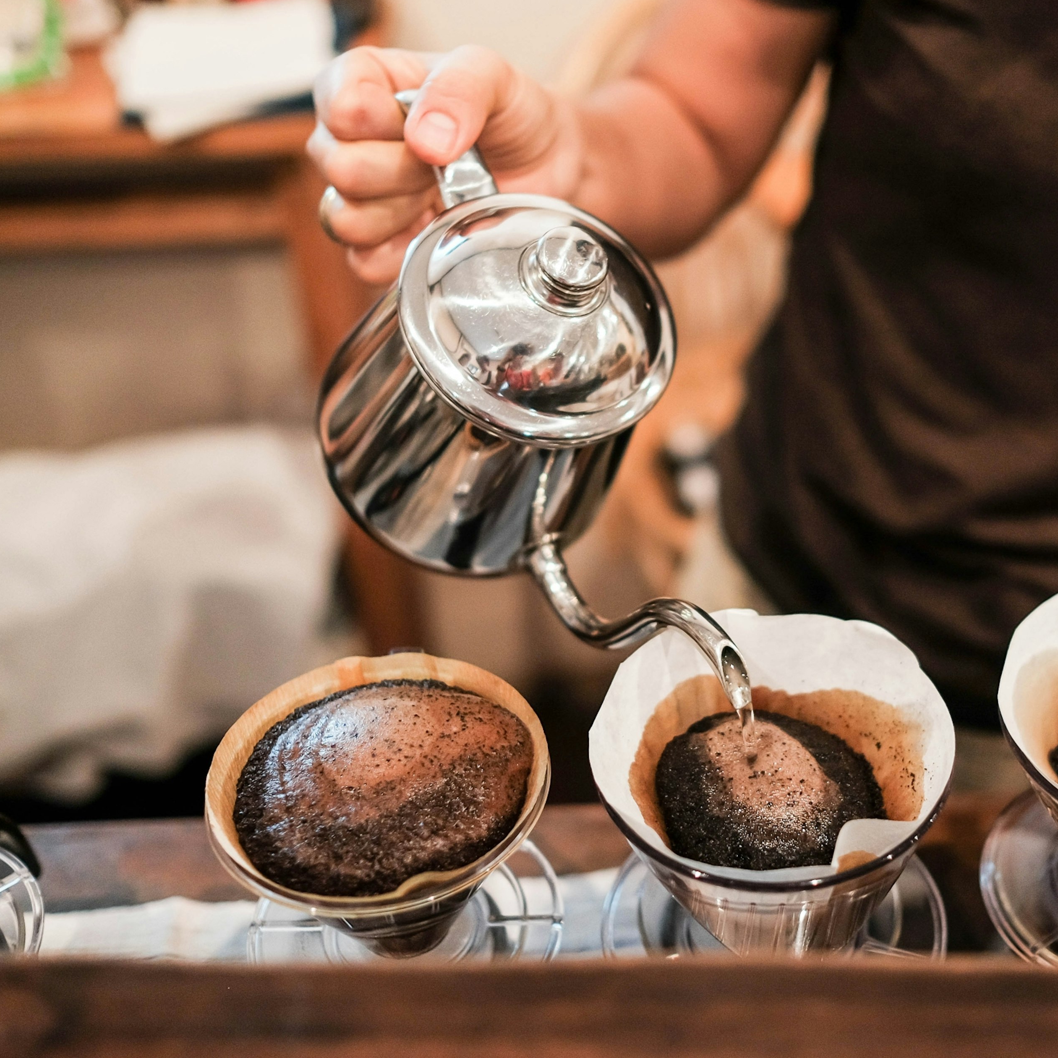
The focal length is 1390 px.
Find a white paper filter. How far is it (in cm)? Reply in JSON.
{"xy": [794, 675], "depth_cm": 50.1}
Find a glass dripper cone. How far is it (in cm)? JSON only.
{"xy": [419, 894], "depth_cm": 42.6}
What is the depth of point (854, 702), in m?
0.496
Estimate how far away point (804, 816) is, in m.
0.463
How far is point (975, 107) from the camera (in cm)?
67.6
